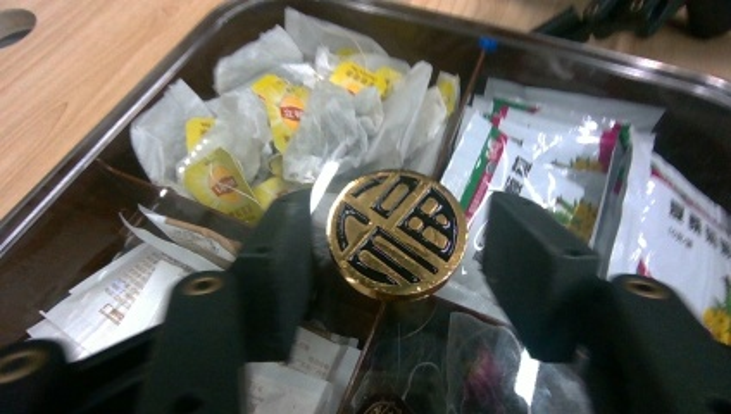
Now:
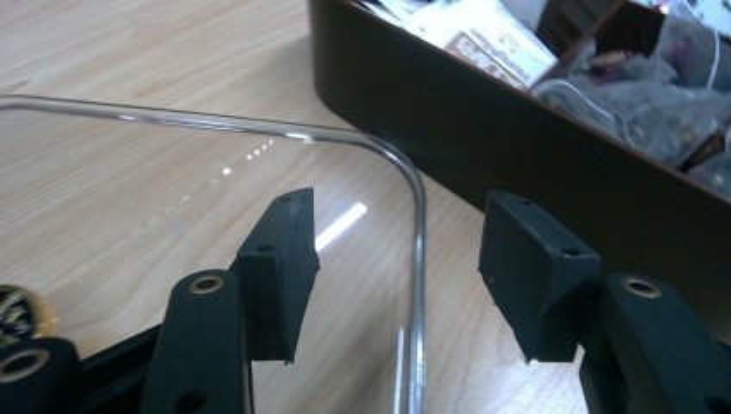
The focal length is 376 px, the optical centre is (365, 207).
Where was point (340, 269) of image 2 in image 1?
out of view
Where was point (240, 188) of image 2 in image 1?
out of view
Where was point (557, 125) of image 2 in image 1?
out of view
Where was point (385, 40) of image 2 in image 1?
out of view
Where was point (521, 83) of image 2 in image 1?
out of view
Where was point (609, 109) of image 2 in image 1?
out of view
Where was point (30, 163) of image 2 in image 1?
out of view
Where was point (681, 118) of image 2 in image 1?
out of view
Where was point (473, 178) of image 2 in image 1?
out of view
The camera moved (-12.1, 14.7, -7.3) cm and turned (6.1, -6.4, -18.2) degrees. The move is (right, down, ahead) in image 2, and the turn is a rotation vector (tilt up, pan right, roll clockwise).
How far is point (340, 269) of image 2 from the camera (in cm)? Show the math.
In image 1: out of view, so can't triangulate
Depth by eye ≈ 15.2 cm
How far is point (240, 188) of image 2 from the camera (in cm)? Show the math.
In image 1: out of view, so can't triangulate
Depth by eye ≈ 17.3 cm
